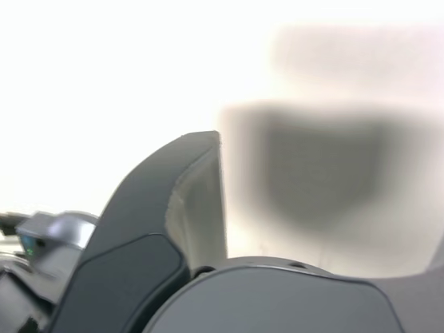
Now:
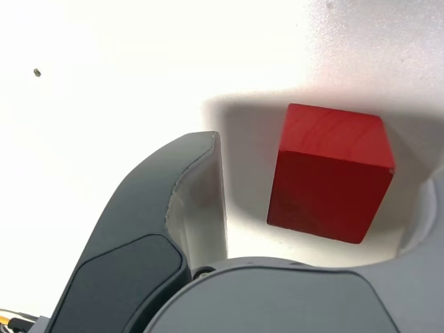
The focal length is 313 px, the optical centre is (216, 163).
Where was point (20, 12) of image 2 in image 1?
out of view
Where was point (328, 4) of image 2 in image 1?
out of view
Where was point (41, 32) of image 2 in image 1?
out of view
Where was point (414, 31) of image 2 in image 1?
out of view
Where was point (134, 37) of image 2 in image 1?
out of view
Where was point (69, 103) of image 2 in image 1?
out of view
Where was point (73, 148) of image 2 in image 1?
out of view
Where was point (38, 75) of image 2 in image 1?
out of view
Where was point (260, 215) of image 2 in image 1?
out of view
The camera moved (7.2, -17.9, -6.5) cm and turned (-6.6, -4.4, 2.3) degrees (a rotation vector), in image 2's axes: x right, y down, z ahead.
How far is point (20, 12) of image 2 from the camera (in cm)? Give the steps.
In image 1: out of view, so can't triangulate
Estimated depth ≈ 15.5 cm
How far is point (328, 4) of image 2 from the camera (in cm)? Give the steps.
In image 1: out of view, so can't triangulate
Estimated depth ≈ 11.5 cm
